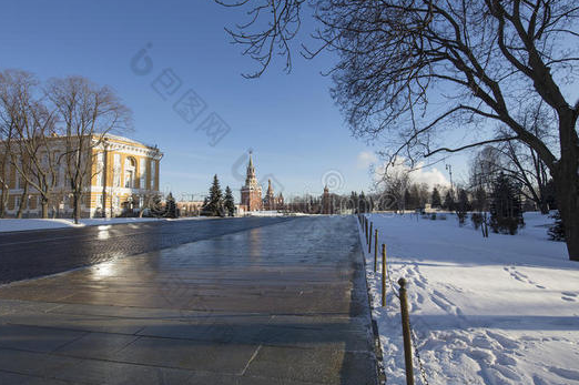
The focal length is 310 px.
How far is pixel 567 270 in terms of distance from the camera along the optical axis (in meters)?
7.93

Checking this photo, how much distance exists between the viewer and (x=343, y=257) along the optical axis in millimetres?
9770

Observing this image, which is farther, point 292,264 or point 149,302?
point 292,264

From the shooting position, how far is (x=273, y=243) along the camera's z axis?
13597 mm

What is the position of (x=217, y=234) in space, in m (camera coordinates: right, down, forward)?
(-4.19, 2.47, 18.08)

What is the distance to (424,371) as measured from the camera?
9.88 ft

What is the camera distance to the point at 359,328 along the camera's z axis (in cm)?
403

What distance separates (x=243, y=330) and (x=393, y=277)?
4.00m

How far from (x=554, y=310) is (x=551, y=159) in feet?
23.6

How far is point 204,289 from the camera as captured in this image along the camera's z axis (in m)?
5.98

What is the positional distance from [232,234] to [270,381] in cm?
1563

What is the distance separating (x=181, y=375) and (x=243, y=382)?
0.61 metres

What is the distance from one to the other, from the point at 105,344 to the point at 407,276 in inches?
228

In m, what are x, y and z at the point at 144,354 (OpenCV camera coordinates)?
(-1.56, 1.74, 3.30)

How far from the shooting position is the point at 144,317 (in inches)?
173

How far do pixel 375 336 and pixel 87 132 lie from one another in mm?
40771

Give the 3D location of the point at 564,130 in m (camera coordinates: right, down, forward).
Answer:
(8.10, -1.83, 9.61)

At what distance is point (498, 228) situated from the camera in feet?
72.9

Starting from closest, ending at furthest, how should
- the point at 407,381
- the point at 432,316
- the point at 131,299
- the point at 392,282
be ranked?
the point at 407,381, the point at 432,316, the point at 131,299, the point at 392,282

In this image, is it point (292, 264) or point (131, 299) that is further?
point (292, 264)

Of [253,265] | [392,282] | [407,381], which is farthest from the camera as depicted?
[253,265]

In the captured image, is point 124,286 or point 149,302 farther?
point 124,286

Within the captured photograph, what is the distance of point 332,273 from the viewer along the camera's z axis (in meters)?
7.40
